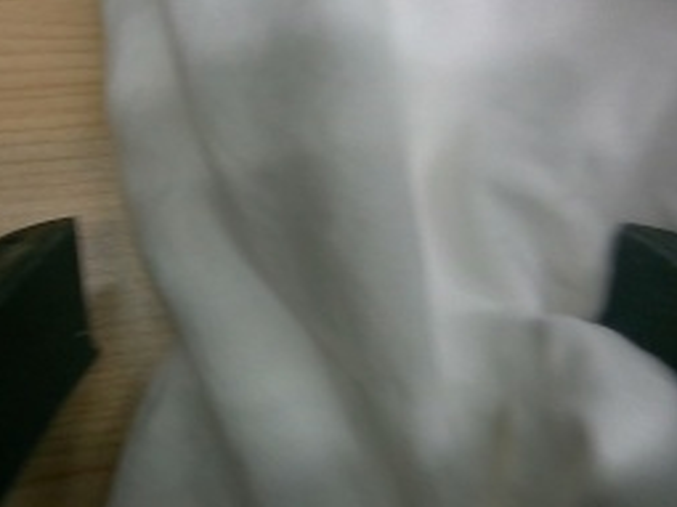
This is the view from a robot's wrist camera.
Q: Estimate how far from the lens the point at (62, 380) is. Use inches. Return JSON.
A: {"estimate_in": 3.3}
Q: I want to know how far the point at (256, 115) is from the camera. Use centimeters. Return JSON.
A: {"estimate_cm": 10.5}
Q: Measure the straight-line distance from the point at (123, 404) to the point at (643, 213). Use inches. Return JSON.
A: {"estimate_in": 4.4}
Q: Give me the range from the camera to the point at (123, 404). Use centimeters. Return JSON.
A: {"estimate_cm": 9.7}
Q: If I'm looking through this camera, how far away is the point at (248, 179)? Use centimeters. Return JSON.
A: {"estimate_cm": 10.6}
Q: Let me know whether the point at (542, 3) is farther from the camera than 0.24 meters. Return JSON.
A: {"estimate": false}
